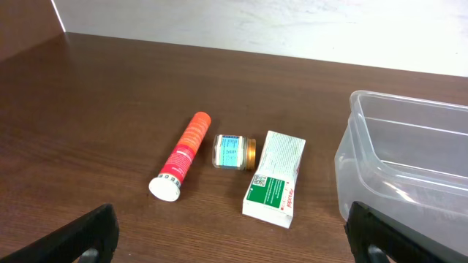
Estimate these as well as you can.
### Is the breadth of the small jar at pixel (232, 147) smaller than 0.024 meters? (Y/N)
N

